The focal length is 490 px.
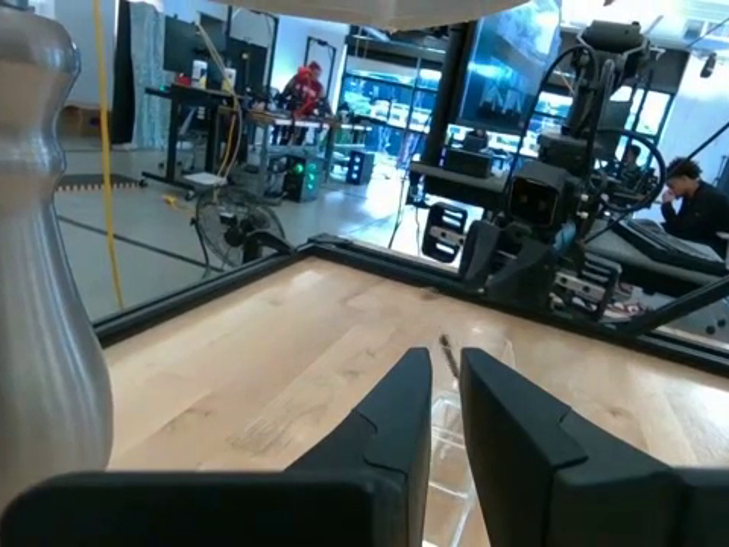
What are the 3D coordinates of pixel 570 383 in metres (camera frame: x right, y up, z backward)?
(0.239, -0.128, -0.554)

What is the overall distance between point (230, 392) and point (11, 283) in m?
0.319

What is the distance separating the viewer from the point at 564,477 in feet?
0.179

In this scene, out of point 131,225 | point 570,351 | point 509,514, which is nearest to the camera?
point 509,514

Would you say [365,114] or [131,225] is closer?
[131,225]

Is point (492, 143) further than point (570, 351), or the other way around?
point (492, 143)

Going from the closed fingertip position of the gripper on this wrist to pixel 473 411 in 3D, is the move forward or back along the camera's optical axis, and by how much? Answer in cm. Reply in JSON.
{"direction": "back", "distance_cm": 1.8}

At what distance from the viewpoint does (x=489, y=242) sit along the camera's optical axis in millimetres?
444

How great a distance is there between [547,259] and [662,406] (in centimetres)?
24.9

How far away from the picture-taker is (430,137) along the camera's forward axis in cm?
120.0

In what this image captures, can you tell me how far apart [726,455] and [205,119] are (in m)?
4.670

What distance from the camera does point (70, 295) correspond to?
149mm

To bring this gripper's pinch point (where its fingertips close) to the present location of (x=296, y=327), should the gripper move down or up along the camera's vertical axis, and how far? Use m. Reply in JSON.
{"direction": "down", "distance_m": 0.042}

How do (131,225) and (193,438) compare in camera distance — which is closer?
(193,438)

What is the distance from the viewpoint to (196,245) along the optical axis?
10.940 ft

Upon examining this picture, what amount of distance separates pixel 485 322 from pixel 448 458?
1.066ft

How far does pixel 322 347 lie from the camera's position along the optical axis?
53.9cm

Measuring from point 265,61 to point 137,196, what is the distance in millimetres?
1752

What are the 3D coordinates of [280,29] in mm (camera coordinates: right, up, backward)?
(-801, 2343, -4801)

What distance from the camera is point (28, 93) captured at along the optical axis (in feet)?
0.382

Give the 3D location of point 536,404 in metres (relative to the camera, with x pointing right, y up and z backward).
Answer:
(0.026, -0.020, -0.074)

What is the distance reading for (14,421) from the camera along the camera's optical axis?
0.437ft

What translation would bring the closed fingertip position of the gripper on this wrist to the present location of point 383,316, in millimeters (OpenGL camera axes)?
(9, -36, -535)

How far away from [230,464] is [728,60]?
523.5cm

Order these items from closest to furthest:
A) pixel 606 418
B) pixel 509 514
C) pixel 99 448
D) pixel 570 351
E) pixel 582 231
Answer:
pixel 509 514 < pixel 99 448 < pixel 606 418 < pixel 582 231 < pixel 570 351

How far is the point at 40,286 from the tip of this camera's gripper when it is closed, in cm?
10.8

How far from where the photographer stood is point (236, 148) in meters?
4.444
